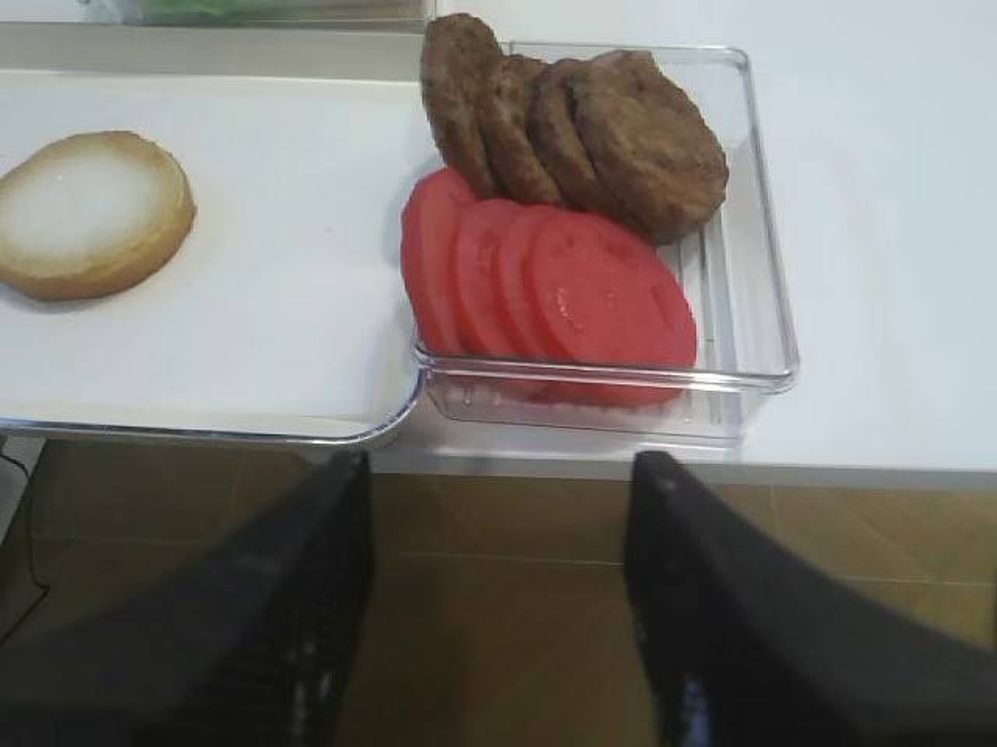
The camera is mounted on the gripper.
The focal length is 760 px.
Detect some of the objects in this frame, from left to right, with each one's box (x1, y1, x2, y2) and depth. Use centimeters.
- white tray: [0, 25, 439, 445], 33.0 cm
- red tomato slice: [402, 168, 477, 353], 27.0 cm
- clear plastic container: [416, 44, 799, 448], 34.2 cm
- brown burger patty: [421, 14, 503, 199], 31.3 cm
- red tomato slice: [450, 199, 523, 358], 28.7 cm
- brown burger patty: [478, 54, 565, 207], 31.4 cm
- red tomato slice: [492, 205, 561, 359], 27.0 cm
- red tomato slice: [525, 212, 696, 406], 29.1 cm
- brown burger patty: [528, 59, 622, 219], 30.8 cm
- brown burger patty: [572, 51, 729, 241], 32.1 cm

